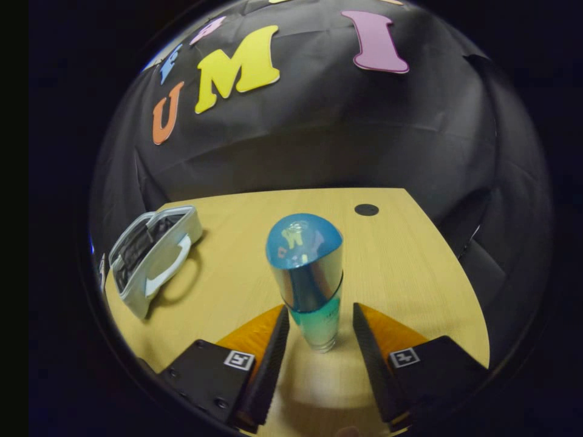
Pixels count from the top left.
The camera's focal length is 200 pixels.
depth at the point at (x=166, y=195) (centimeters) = 77.4
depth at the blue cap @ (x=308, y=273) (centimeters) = 7.6
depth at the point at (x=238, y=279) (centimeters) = 28.3
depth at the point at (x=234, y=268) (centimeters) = 30.7
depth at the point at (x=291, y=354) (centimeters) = 16.0
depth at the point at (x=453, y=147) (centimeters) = 36.2
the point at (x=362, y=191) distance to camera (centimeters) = 49.3
